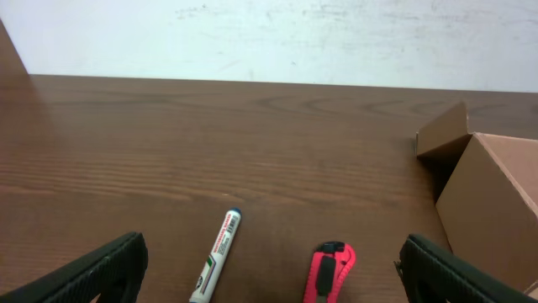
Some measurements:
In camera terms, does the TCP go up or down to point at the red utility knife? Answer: down
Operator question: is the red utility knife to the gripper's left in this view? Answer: no
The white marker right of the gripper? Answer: no
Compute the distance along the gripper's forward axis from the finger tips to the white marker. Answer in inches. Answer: 5 inches
